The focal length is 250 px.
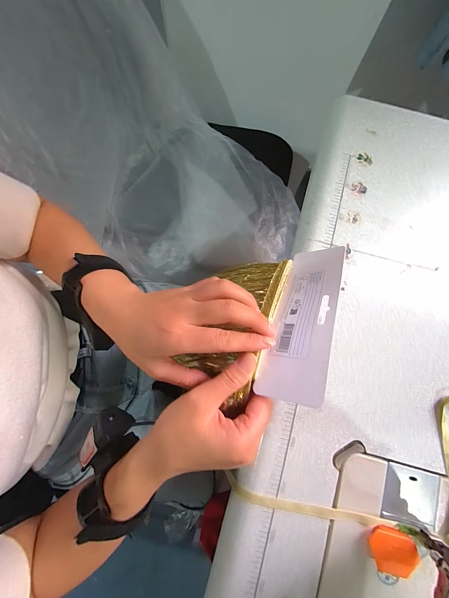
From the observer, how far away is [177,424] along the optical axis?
6.96 inches

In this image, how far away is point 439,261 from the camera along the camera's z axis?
328mm

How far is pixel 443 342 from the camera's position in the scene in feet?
1.00

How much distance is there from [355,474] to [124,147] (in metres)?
0.76

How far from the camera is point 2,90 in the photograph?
38.0cm

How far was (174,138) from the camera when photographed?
2.160 ft

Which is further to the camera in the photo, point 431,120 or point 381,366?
point 431,120

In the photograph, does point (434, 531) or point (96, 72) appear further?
point (96, 72)

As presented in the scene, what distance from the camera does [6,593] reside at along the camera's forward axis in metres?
0.20

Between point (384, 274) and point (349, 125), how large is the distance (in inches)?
9.43

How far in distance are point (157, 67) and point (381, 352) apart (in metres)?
0.70

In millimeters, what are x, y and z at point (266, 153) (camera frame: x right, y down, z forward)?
(120, -404, 695)

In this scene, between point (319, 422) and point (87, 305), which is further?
point (319, 422)

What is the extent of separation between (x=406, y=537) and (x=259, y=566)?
0.17 meters

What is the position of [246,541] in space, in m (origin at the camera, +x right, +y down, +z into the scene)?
(0.025, 0.275, 0.270)

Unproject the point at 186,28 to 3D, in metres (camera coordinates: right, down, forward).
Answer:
(-0.084, -0.608, 0.576)

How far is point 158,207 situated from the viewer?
2.077ft

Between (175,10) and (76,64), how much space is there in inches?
10.63

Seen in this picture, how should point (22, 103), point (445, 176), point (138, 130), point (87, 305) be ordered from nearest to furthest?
point (87, 305)
point (445, 176)
point (22, 103)
point (138, 130)

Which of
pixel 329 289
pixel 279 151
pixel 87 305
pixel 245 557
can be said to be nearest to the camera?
pixel 329 289

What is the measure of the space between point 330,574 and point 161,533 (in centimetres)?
89.9

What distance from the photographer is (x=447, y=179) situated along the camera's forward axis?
0.36 metres

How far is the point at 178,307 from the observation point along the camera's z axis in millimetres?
204
